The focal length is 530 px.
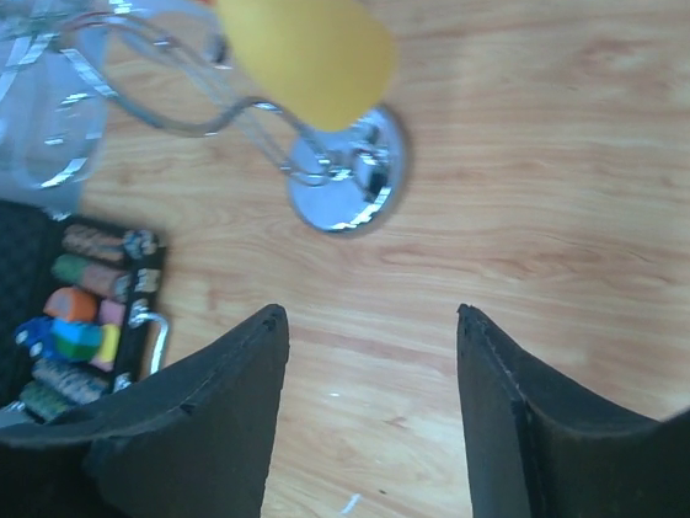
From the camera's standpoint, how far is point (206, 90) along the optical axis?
70.6cm

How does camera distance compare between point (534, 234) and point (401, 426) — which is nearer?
point (534, 234)

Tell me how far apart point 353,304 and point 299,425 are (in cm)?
14.3

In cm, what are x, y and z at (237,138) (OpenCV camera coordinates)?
(-13.1, -14.9, 66.5)

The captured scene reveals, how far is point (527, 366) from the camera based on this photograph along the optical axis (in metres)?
0.096

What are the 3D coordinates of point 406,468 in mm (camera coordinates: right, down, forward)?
(58, 195, 490)

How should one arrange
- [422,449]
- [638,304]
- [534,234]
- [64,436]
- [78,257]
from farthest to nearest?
[78,257] > [422,449] > [534,234] > [638,304] > [64,436]

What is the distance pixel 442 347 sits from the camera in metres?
0.483

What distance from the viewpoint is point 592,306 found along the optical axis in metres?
0.414

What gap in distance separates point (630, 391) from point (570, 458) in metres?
0.409

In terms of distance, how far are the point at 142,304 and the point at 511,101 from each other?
502 mm

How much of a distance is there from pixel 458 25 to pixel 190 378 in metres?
0.505

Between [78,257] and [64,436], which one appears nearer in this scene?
[64,436]

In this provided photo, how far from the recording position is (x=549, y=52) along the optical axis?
1.496 ft

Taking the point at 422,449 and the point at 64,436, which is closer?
the point at 64,436

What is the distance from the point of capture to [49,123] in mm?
862

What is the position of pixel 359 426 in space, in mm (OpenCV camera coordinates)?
(16, 165, 523)

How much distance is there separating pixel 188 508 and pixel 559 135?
444 millimetres

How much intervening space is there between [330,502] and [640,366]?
1.065 feet

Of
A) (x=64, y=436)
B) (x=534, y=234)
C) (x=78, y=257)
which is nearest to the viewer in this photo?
(x=64, y=436)

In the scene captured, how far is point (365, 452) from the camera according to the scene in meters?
0.517

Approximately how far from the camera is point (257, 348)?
0.376 feet

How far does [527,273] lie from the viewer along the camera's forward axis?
447mm
